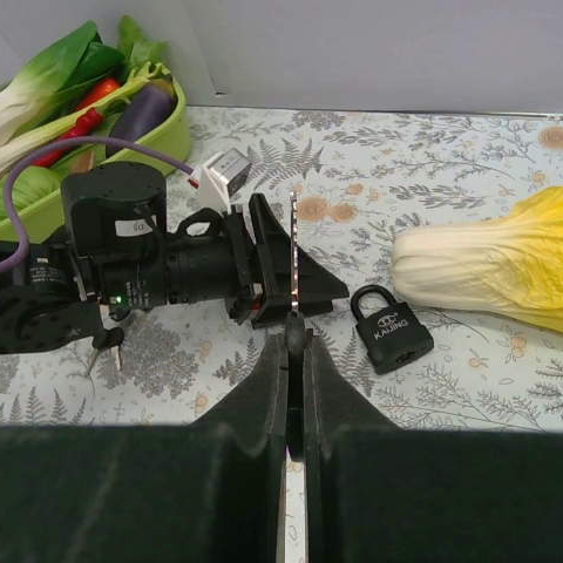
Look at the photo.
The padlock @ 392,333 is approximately 2 inches in width.
